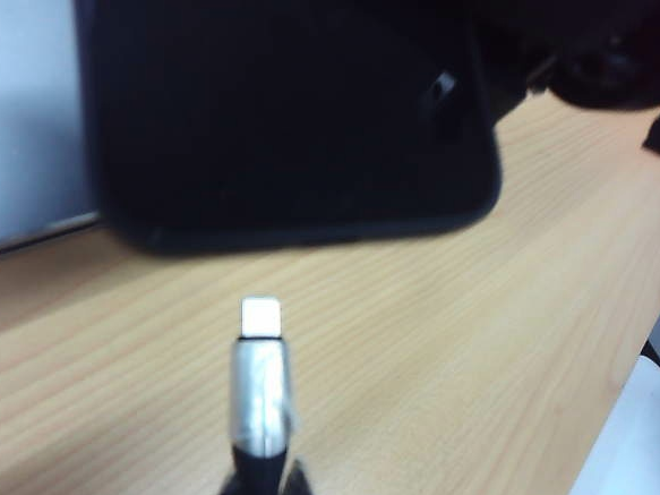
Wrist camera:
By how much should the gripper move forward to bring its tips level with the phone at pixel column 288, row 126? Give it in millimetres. Approx. 27 mm.
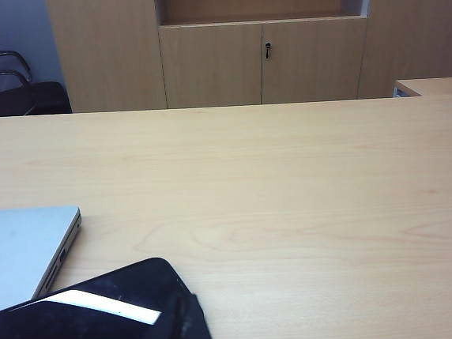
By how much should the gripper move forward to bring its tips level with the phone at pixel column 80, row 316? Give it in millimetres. Approx. 99 mm.
